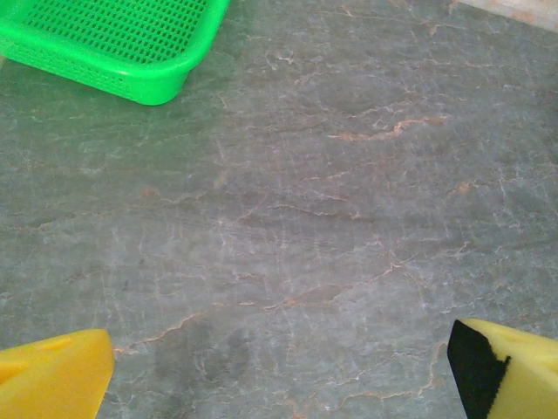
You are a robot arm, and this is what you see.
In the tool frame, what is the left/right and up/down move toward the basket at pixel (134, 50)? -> Left: 16.7 centimetres / up: 6.7 centimetres.
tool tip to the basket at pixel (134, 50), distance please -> 40.2 centimetres.
